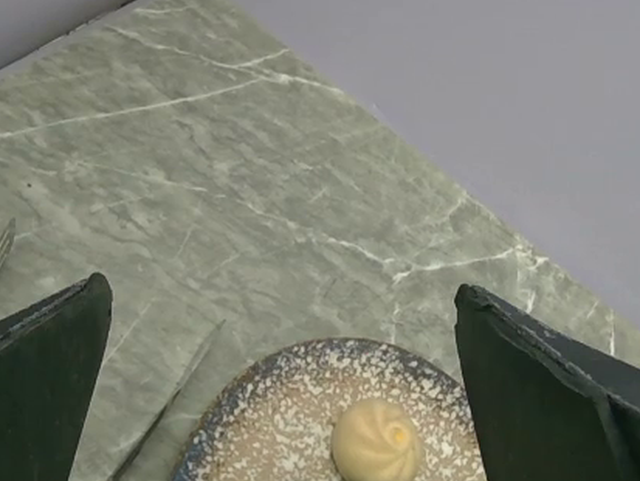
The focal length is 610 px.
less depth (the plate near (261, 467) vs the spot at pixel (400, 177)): The plate near (261, 467).
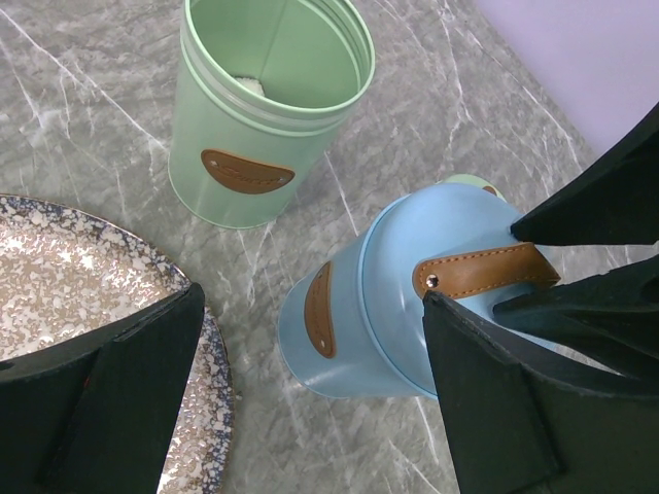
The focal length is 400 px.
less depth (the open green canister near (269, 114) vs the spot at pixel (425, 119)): The open green canister near (269, 114).
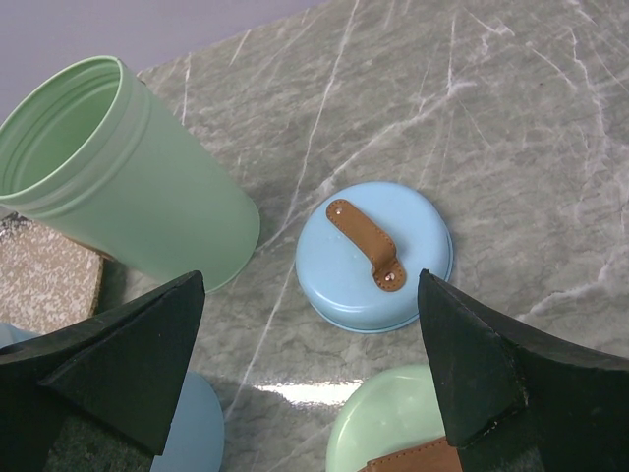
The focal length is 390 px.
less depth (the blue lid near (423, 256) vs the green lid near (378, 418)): The green lid.
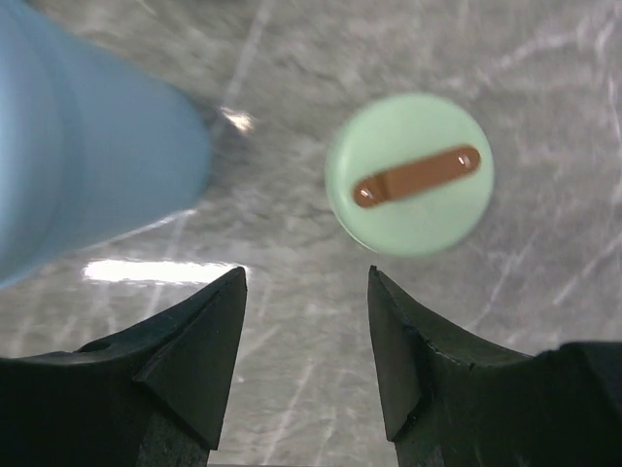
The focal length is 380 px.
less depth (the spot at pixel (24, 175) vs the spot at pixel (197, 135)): The spot at pixel (24, 175).
